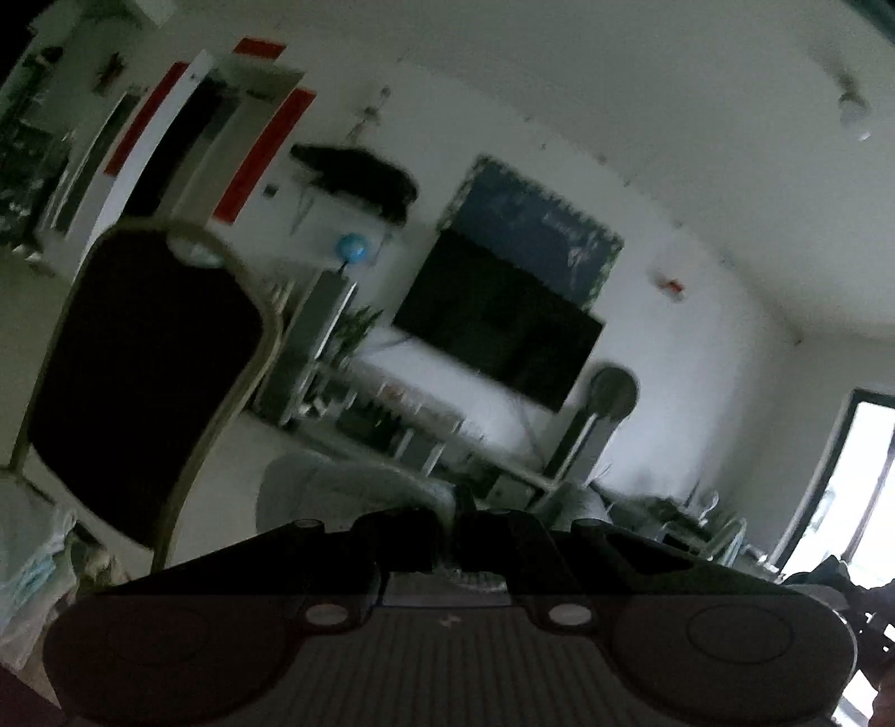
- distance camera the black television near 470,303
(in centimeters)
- ~249.4 centimeters
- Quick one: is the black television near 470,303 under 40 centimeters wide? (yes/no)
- No
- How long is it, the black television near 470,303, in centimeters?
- ~119.2 centimeters
